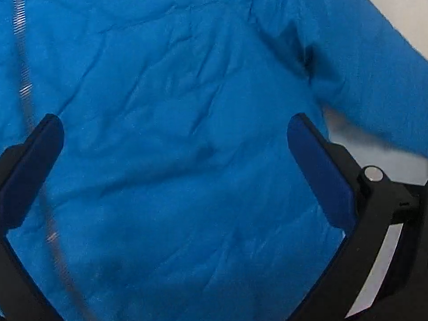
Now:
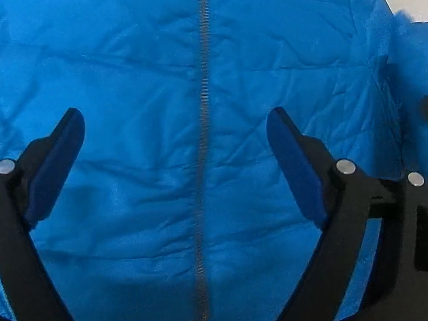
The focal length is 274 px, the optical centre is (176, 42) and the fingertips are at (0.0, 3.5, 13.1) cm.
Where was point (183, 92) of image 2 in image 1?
[4, 77]
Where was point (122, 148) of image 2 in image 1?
out of view
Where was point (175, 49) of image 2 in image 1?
out of view
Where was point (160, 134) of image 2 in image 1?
out of view
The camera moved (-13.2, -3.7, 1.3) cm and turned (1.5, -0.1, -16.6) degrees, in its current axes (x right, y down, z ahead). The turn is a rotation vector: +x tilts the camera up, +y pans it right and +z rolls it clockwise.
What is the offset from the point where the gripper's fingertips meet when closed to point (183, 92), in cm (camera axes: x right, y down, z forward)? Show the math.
Same point in image 1: (4, 77)
Lens distortion: too large to triangulate
Depth by eye ≈ 16.1 cm
Right of the camera = (x - centre x) * depth / focal length = (183 - 176) * 16.1 / 274 = 0.4 cm
Down from the camera = (y - centre y) * depth / focal length = (92 - 42) * 16.1 / 274 = 2.9 cm
From the fingertips = (right, down, depth) - fingertips = (0.4, 2.9, 16.1) - (0.0, 3.5, 13.1) = (0.4, -0.6, 3.0) cm
If I closed now, would that point be between the fingertips? no
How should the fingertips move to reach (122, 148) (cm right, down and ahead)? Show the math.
Same point in image 1: out of view, so can't triangulate
Depth by eye ≈ 14.0 cm
Right of the camera ≈ -3.0 cm
Down from the camera ≈ 5.8 cm
From the fingertips = (right, down, depth) - fingertips = (-3.0, 5.8, 14.0) - (0.0, 3.5, 13.1) = (-3.0, 2.3, 0.9) cm
If I closed now, would that point be between the fingertips? no
